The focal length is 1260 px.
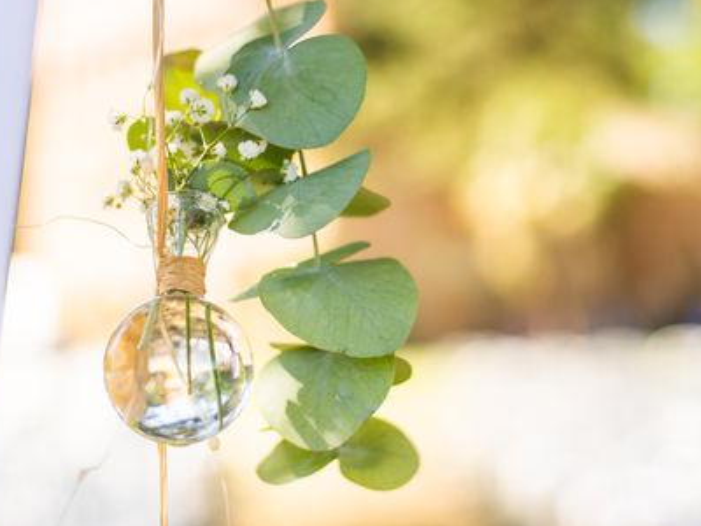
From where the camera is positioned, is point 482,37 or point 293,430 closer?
point 293,430

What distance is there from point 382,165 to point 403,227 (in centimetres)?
223

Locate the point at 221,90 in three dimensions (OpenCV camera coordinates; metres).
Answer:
(-0.08, -0.10, 0.75)

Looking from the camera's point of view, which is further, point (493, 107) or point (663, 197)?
point (663, 197)

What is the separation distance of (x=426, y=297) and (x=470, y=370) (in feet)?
38.0

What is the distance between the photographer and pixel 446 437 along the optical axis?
11.5m

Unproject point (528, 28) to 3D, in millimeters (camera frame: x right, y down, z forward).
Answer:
(1206, -1586, 8525)

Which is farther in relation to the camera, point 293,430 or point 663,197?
point 663,197

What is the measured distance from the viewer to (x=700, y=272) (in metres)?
23.0

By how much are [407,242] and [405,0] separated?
1231 centimetres

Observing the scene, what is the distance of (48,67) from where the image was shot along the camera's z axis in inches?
332

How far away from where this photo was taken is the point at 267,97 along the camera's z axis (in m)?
0.76

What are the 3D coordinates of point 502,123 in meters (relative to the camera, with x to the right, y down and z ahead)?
(1.30, -1.20, 10.84)

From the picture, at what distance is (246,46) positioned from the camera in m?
0.78

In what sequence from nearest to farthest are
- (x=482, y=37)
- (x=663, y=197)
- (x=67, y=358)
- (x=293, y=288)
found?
(x=293, y=288), (x=67, y=358), (x=482, y=37), (x=663, y=197)

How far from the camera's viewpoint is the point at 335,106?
75 cm

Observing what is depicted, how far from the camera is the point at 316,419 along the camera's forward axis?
0.76 metres

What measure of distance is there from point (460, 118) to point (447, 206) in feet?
32.2

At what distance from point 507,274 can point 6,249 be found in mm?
19919

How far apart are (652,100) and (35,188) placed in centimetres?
517

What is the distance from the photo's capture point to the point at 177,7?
10.4 metres

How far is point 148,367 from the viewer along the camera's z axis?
0.73 meters

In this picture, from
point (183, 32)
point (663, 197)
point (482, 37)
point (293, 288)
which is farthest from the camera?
point (663, 197)
